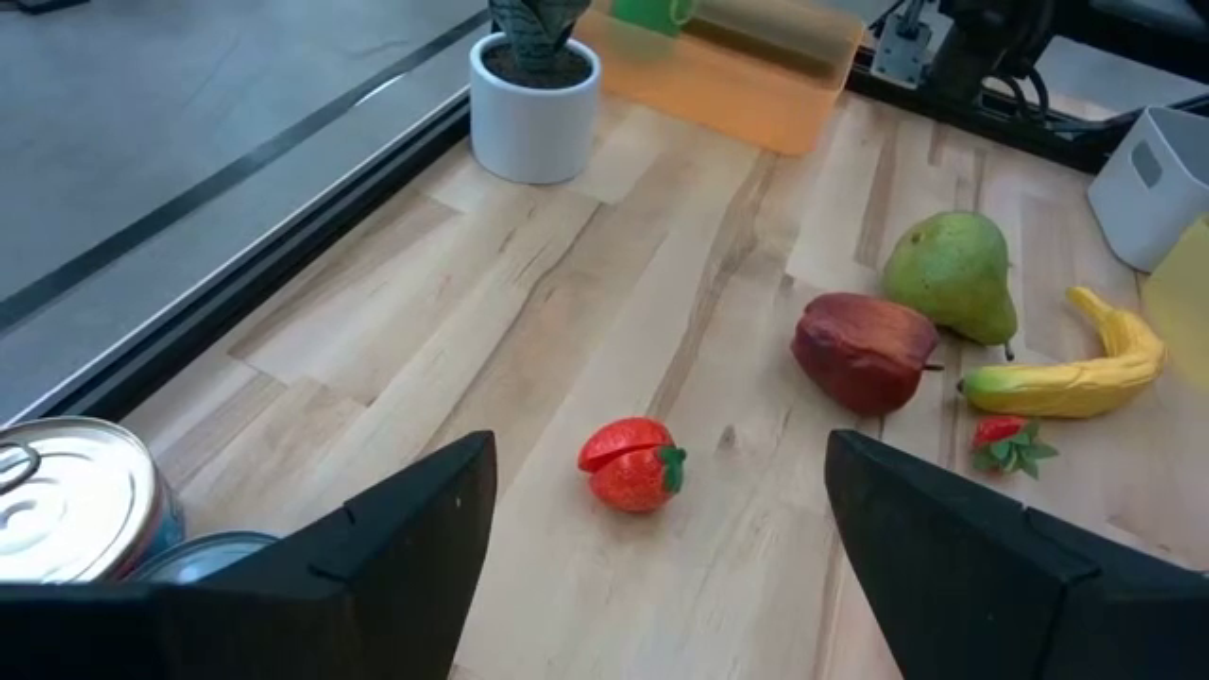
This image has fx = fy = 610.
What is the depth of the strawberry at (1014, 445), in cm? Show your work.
Real size ~ 3.0 cm
Endpoints: (1011, 470), (1018, 418)
Apparent size = sqrt((1018 - 1011)**2 + (470 - 418)**2) = 52 px
Depth = focal length * real size / apparent size = 610 * 3.0 / 52 = 35.2 cm
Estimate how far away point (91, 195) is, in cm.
155.6
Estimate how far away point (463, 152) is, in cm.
47.7
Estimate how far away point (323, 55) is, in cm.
211.8
